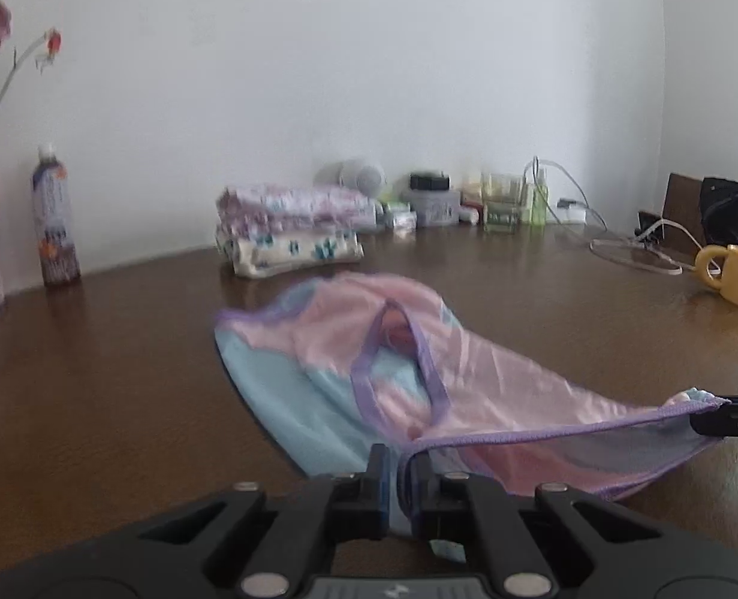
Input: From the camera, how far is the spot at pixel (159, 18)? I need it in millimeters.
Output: 562 millimeters
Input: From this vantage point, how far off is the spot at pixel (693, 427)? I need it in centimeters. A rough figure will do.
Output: 20 centimeters
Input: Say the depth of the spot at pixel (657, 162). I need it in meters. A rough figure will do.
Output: 1.35 meters
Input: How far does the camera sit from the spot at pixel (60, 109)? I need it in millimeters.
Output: 530 millimeters
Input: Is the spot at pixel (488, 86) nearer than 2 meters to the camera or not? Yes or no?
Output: yes
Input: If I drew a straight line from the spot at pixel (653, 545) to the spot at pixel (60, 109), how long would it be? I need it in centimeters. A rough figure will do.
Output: 80 centimeters
